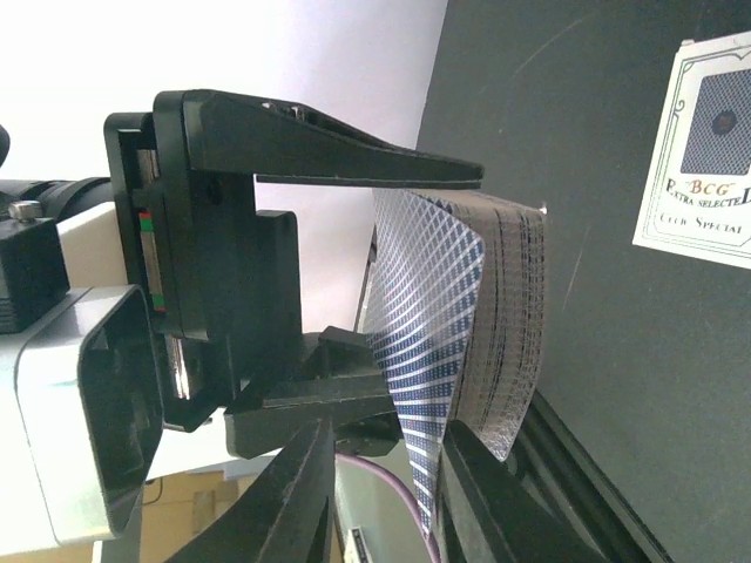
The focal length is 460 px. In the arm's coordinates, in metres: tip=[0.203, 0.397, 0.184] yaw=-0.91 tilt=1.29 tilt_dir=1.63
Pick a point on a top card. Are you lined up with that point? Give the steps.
Top card: pixel (428, 340)
Where the gripper would land, going straight down: (384, 442)
Gap right in the image ≈ -0.010 m, after correcting for the viewing angle (in raw pixels, the point is right of the landing spot)
Gap up in the image ≈ 0.021 m
Image right, in the arm's axes = (cos(yaw), sin(yaw)) = (cos(-0.91), sin(-0.91)) = (0.614, -0.790)
Image up, in the arm's axes = (-sin(yaw), cos(yaw)) = (0.790, 0.614)
Move = gap right × image right + gap up × image up = -0.010 × (0.614, -0.790) + 0.021 × (0.790, 0.614) = (0.010, 0.021) m
Goal = tip + move = (0.203, 0.397) + (0.010, 0.021) = (0.213, 0.418) m
Length of the move = √(0.010² + 0.021²) = 0.023 m
Lined up (within 0.02 m)? 0.023 ≥ 0.02, so no
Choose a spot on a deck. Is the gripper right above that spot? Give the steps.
Deck: pixel (511, 317)
Where the gripper would land, going straight down: (384, 442)
Gap right in the image ≈ 0.009 m
Gap up in the image ≈ 0.026 m
Image right, in the arm's axes = (cos(yaw), sin(yaw)) = (cos(-0.91), sin(-0.91)) = (0.614, -0.790)
Image up, in the arm's axes = (-sin(yaw), cos(yaw)) = (0.790, 0.614)
Move = gap right × image right + gap up × image up = 0.009 × (0.614, -0.790) + 0.026 × (0.790, 0.614) = (0.026, 0.009) m
Goal = tip + move = (0.203, 0.397) + (0.026, 0.009) = (0.229, 0.406) m
Length of the move = √(0.026² + 0.009²) = 0.028 m
Lined up (within 0.02 m)? 0.028 ≥ 0.02, so no
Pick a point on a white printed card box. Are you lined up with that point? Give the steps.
White printed card box: pixel (704, 153)
Where the gripper would land, going straight down: (384, 442)
Gap right in the image ≈ -0.037 m, after correcting for the viewing angle (in raw pixels, the point is right of the landing spot)
Gap up in the image ≈ 0.099 m
Image right, in the arm's axes = (cos(yaw), sin(yaw)) = (cos(-0.91), sin(-0.91)) = (0.614, -0.790)
Image up, in the arm's axes = (-sin(yaw), cos(yaw)) = (0.790, 0.614)
Move = gap right × image right + gap up × image up = -0.037 × (0.614, -0.790) + 0.099 × (0.790, 0.614) = (0.055, 0.090) m
Goal = tip + move = (0.203, 0.397) + (0.055, 0.090) = (0.258, 0.487) m
Length of the move = √(0.055² + 0.090²) = 0.105 m
Lined up (within 0.02 m)? 0.105 ≥ 0.02, so no
